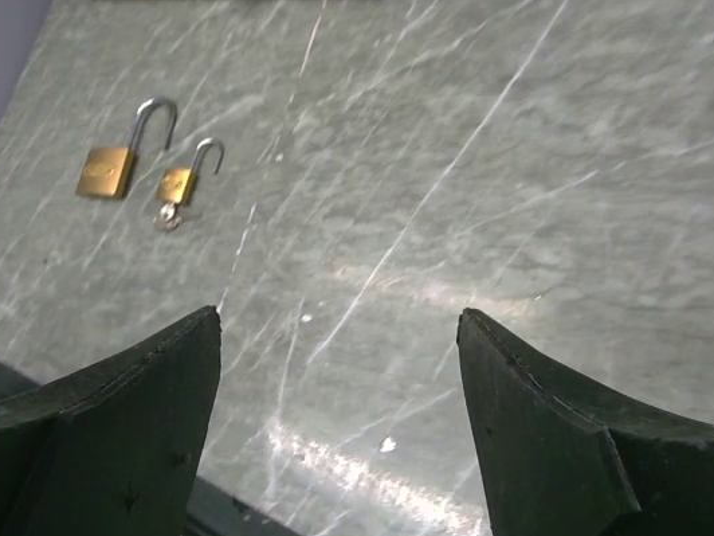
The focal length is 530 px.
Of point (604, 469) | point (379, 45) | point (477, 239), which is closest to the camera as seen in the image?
point (604, 469)

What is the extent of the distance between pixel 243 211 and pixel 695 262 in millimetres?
324

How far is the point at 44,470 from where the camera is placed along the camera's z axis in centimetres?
6.7

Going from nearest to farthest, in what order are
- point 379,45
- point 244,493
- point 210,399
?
point 210,399, point 244,493, point 379,45

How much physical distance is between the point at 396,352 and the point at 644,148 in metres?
0.19

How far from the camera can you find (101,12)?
657 millimetres

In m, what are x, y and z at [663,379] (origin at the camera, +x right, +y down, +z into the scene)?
(0.157, 0.057, 0.269)

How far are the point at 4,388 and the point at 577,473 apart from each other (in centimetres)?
62.5

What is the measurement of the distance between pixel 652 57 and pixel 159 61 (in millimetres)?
477

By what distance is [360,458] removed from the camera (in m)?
0.34

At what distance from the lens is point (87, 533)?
7.8 centimetres

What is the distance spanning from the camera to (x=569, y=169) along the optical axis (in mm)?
320

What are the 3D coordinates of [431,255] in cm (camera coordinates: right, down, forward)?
(4.9, -0.8, 34.9)

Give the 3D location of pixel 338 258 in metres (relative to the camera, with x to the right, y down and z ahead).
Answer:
(-0.013, -0.007, 0.384)

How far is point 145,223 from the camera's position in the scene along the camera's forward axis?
1.643 feet

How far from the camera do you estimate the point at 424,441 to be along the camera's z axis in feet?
1.05

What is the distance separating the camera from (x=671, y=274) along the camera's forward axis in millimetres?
279

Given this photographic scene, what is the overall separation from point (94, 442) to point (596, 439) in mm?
70

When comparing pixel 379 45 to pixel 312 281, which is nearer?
pixel 312 281

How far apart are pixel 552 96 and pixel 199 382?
0.986ft

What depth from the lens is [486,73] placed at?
14.39 inches

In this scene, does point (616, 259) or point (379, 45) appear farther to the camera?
point (379, 45)

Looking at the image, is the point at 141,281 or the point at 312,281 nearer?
the point at 312,281
